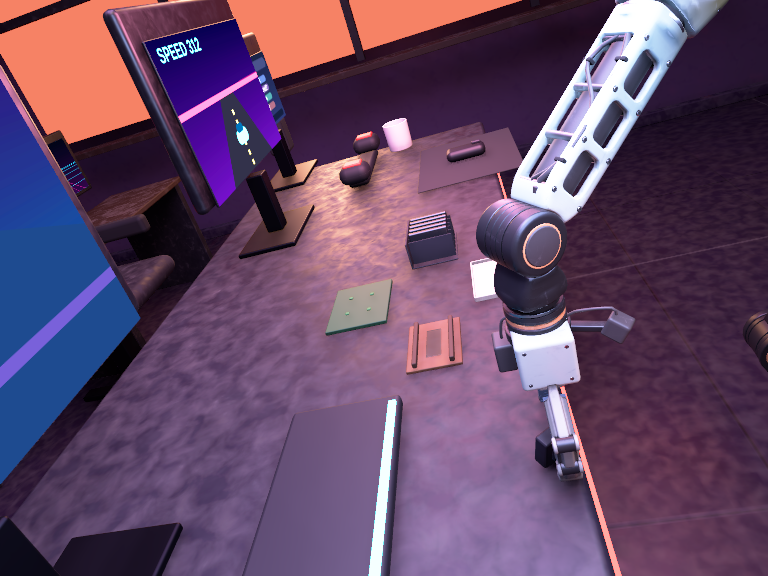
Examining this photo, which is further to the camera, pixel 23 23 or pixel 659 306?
pixel 23 23

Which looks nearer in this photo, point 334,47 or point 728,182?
point 728,182

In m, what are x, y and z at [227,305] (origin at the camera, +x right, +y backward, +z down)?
(-0.365, -1.321, 0.041)

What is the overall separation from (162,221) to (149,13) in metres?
2.423

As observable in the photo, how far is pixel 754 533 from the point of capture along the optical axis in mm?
1259

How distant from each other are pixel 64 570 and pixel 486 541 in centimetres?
53.7

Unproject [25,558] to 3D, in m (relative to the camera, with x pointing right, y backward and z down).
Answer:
(-0.367, -0.580, 0.277)

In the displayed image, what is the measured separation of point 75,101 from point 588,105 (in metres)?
4.283

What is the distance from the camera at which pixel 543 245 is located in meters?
0.527

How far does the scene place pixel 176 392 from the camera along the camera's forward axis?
1047 mm

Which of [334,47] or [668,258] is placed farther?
[334,47]

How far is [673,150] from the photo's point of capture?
3220 millimetres

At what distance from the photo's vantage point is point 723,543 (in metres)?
1.260

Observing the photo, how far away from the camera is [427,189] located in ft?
5.222

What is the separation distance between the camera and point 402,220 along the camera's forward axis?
1460mm

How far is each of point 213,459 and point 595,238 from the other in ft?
7.231

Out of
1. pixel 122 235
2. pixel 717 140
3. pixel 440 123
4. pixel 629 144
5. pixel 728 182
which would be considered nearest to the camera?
pixel 122 235

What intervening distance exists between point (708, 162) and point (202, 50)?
8.673ft

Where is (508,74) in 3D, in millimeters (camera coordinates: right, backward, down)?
(852, -3878, -1461)

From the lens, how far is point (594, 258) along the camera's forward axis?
8.079 ft

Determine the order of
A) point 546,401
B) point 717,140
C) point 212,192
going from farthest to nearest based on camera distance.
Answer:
1. point 717,140
2. point 212,192
3. point 546,401

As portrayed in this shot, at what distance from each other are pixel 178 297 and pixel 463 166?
2.404m

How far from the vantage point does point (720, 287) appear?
2.038 meters
